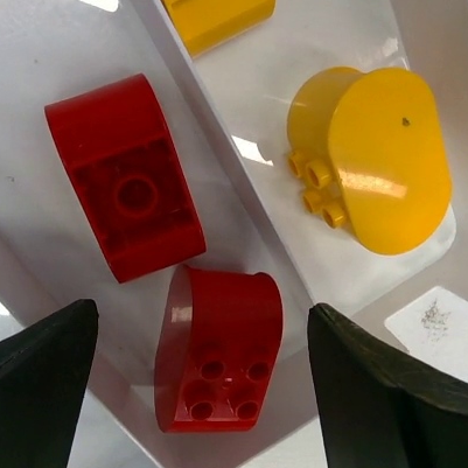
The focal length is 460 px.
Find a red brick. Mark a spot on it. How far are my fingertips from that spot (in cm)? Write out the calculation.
Where the fingertips would meet: pixel (199, 311), depth ≈ 14.9 cm
Red brick: pixel (218, 348), depth ≈ 14.7 cm
Ahead = object depth - fingertip depth = 14.7 - 14.9 = -0.2 cm
Right of the fingertips ≈ 0.6 cm
Down from the fingertips ≈ 1.2 cm
Total distance = √(ahead² + right² + down²) = √((-0.2)² + 0.6² + 1.2²) = 1.4 cm
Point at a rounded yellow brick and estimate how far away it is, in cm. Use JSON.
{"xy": [378, 159], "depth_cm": 14.0}
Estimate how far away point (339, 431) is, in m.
0.11
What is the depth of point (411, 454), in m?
0.07
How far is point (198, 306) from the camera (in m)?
0.15
